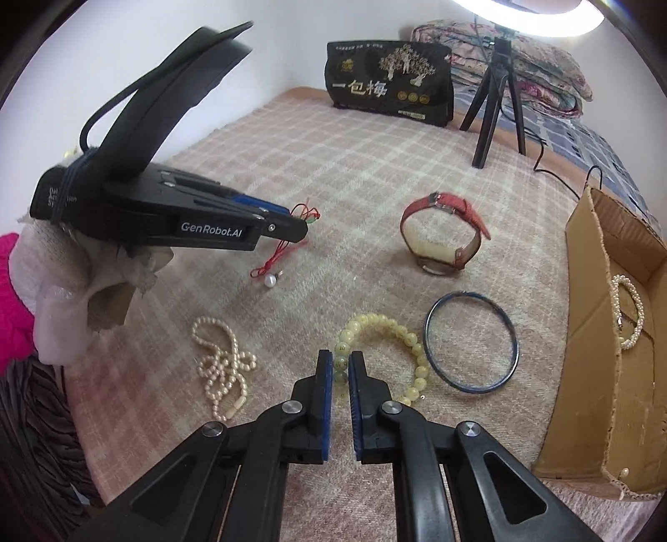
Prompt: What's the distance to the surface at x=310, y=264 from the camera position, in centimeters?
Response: Estimated at 19.4 centimeters.

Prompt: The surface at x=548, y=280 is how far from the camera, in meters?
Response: Roughly 0.161 meters.

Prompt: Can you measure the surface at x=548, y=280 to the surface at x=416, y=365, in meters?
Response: Approximately 0.142 meters.

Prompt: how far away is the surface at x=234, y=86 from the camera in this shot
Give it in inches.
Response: It's 15.6 inches away.

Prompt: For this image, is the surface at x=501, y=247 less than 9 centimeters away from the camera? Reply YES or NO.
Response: NO

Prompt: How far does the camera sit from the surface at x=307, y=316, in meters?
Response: Around 0.169 meters.

